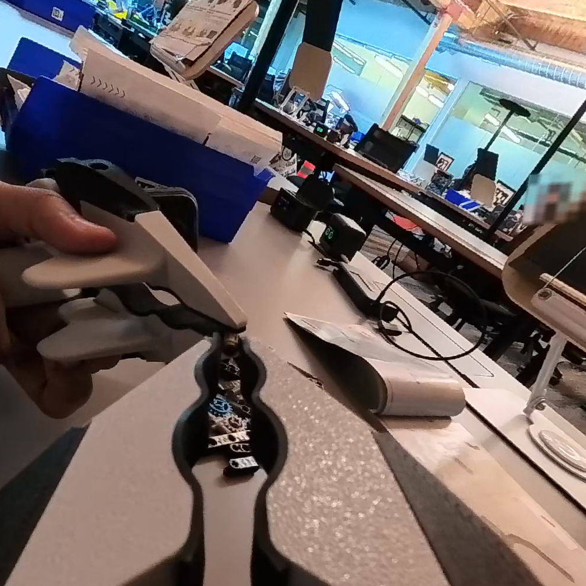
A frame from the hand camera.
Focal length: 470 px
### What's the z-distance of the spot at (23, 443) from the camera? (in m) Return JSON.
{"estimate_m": 0.209}

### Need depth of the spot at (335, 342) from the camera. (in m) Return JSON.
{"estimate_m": 0.497}

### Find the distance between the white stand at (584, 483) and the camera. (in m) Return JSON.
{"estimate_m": 0.519}

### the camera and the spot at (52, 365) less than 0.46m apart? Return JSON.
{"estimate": true}

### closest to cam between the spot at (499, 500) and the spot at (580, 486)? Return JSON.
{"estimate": "spot at (499, 500)"}

